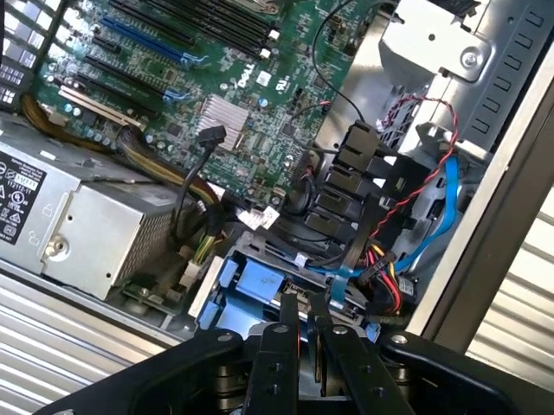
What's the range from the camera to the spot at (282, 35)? approximately 35.2 centimeters
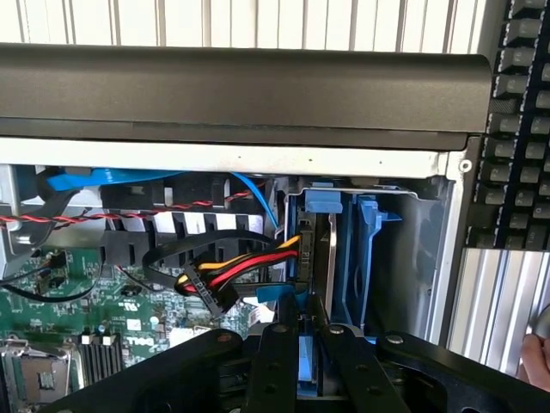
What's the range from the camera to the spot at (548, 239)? approximately 28.4 centimeters
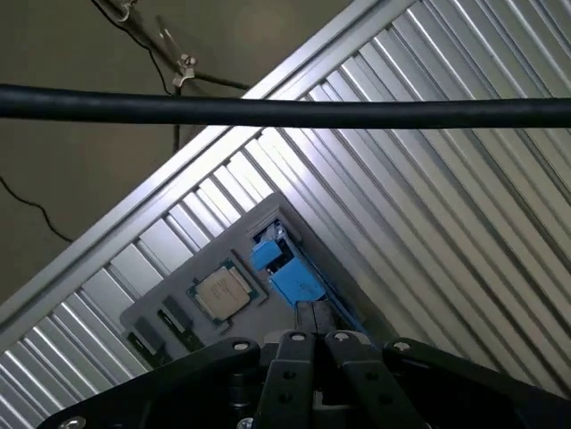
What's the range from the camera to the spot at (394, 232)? approximately 34.9 centimeters
